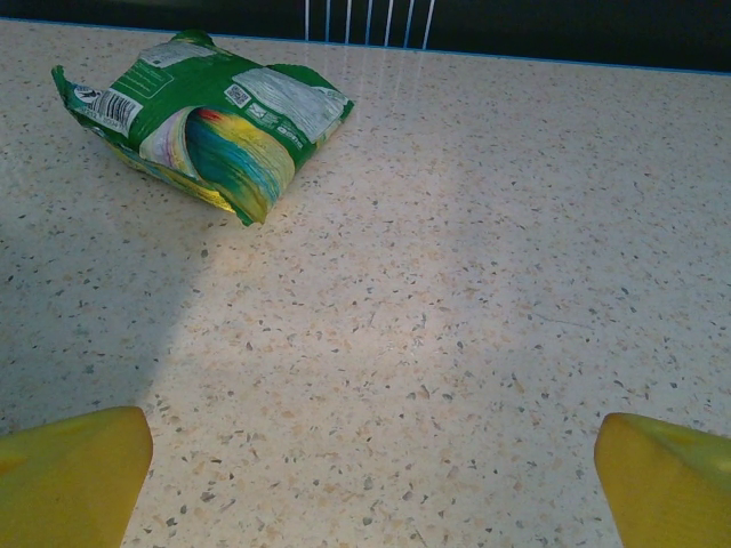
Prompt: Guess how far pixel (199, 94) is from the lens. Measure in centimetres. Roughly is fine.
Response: 23

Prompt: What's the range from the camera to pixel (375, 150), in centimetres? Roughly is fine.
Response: 28

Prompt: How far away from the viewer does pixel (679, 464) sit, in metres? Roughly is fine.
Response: 0.07

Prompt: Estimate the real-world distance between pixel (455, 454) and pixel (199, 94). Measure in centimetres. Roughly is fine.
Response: 21

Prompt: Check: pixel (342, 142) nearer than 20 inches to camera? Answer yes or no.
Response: yes

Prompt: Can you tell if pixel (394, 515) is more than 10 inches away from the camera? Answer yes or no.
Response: no

